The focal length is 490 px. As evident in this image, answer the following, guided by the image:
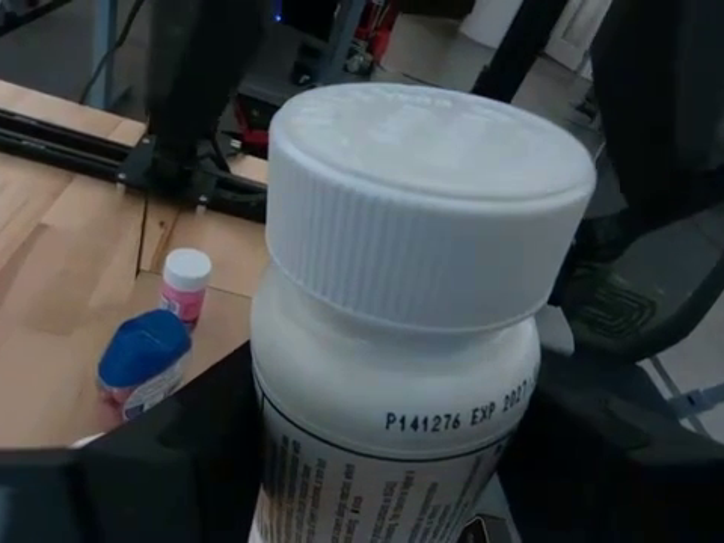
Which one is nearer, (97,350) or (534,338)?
(534,338)

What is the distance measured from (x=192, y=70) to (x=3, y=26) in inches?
144.55

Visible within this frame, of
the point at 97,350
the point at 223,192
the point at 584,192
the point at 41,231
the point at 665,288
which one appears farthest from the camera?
the point at 665,288

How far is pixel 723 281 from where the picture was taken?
1.14 meters

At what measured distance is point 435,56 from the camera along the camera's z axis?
4.42 meters

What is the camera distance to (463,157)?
63 millimetres

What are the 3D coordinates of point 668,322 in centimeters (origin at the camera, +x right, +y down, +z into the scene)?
(74.1, 12.3, 121.7)

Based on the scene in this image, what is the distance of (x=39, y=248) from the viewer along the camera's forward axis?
0.52m

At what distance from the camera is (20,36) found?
2.75 metres

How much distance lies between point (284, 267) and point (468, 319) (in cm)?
2.6

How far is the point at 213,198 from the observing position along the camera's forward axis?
676 mm

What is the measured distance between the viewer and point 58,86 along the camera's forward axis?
2.49m

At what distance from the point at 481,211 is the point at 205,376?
0.05 meters

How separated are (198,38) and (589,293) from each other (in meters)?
1.30

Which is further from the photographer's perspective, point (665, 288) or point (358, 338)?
point (665, 288)

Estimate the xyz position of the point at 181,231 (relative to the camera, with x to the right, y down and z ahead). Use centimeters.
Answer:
(-23.6, -5.2, 62.6)

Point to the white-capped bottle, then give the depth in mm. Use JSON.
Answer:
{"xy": [414, 315], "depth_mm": 62}

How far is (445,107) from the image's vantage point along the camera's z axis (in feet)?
0.26
